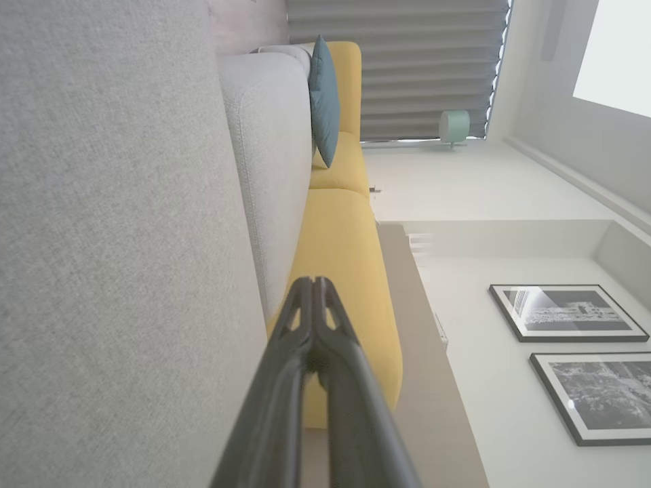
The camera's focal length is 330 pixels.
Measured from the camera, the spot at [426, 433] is 37.2 inches away.
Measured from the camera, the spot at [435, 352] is 47.4 inches away.
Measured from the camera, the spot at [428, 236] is 83.7 inches away.
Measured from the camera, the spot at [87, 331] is 6.1 inches away.
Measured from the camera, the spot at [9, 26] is 4.7 inches away.
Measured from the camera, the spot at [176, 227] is 9.5 inches away.
